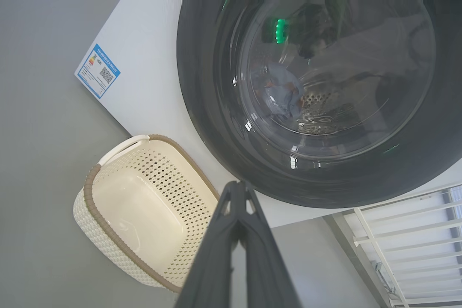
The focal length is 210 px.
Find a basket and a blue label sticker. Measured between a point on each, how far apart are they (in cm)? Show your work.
Basket: at (146, 201), depth: about 48.5 cm
Blue label sticker: at (99, 73), depth: about 41.7 cm
Gap in the image plane: about 28.9 cm
Depth gap = 48.5 - 41.7 = 6.8 cm
Straight-line distance = sqrt(gap in the image plane^2 + depth gap^2) = sqrt(28.9^2 + 6.8^2) = 29.7 cm
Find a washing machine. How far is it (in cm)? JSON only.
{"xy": [395, 99], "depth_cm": 30.3}
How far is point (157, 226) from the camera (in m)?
0.481
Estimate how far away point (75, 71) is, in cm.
45.3
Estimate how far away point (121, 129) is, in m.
0.496
